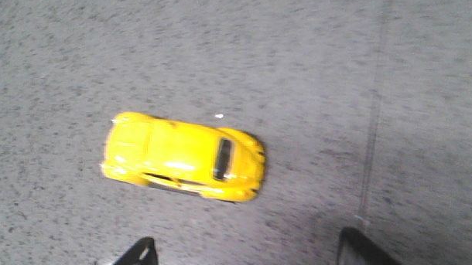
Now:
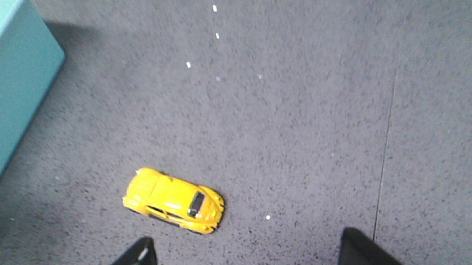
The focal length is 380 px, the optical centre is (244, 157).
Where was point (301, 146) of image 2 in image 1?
[267, 11]
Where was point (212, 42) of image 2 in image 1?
out of view
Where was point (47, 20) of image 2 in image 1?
out of view
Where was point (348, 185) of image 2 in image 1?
[335, 63]
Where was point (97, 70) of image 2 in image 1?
out of view
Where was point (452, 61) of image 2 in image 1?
out of view
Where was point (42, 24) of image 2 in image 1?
out of view
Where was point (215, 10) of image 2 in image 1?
out of view
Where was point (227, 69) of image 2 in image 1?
out of view
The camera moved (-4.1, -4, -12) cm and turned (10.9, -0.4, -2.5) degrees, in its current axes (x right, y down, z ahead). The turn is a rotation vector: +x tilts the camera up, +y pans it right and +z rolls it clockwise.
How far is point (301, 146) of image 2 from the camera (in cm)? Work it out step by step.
Match in image 1: (267, 11)
Lens distortion: small
Without the rotation = (267, 11) rotated by (-10.9, 0.4, 2.5) degrees = (273, 90)
Disparity in y = 90 - 146 = -56 px
Pixels from centre = 90 - 157 = -67 px
Depth = (focal length × move down - pixels from centre × move ahead) / disparity = (380 × (-4) - (-67) × (-12)) / (-56) = (-1520 - 804) / (-56) = -2324 / (-56) = 41.5 cm
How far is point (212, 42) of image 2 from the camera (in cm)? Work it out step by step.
Match in image 1: out of view, so can't triangulate
Estimated depth ≈ 49.9 cm
